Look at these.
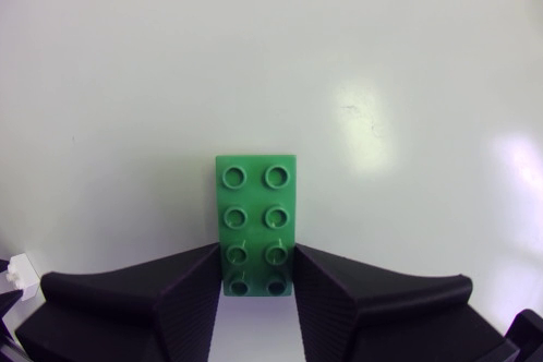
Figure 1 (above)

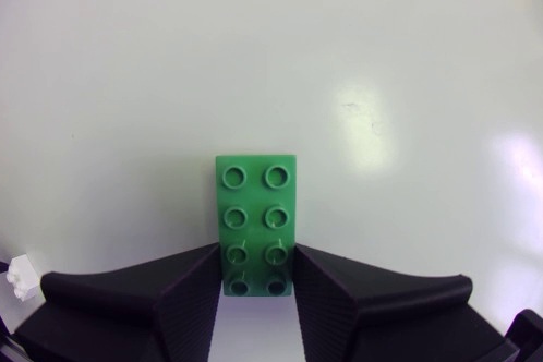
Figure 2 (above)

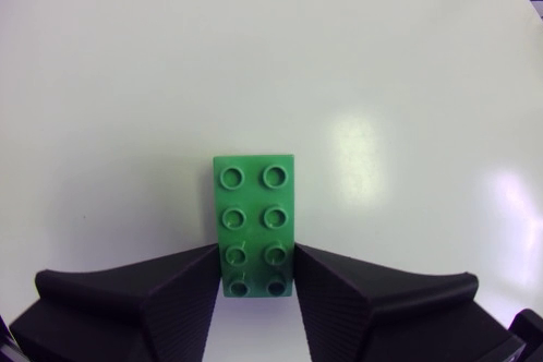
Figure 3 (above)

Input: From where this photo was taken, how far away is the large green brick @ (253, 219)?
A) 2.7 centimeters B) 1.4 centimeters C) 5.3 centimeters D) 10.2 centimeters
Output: D
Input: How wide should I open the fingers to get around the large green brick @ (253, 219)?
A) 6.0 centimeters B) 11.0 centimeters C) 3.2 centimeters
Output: C
